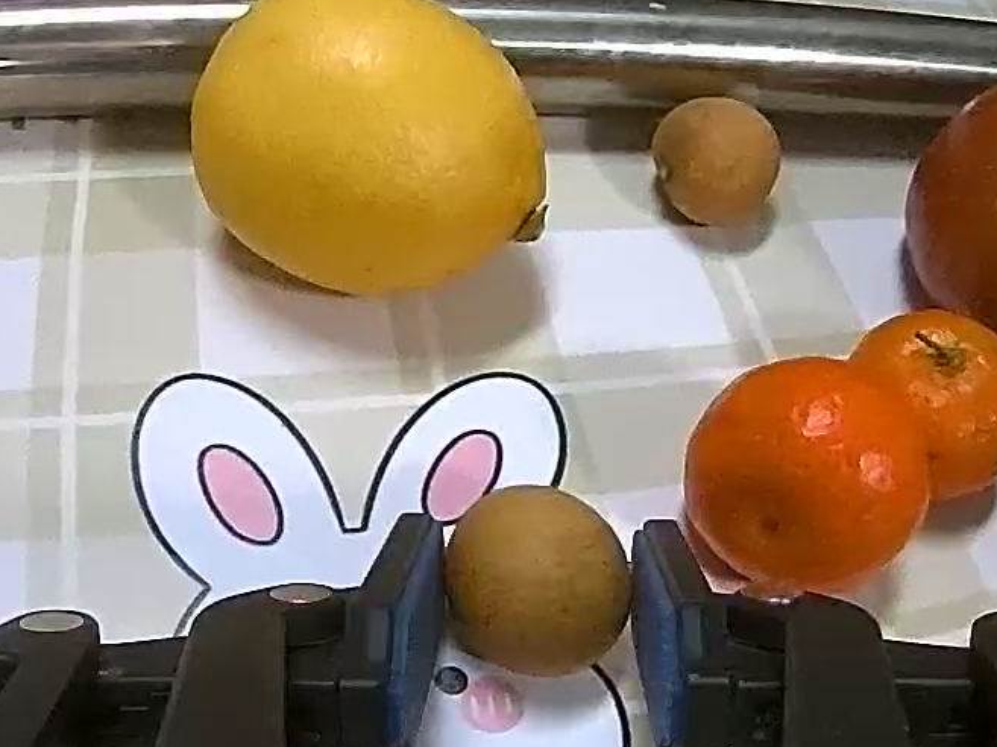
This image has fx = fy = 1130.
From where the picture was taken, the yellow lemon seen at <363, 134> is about 17.7 centimetres away.
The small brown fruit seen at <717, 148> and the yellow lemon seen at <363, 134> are 7.9 centimetres apart.
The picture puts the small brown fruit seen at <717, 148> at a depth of 22.4 centimetres.
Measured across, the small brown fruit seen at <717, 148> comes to 2.6 centimetres.
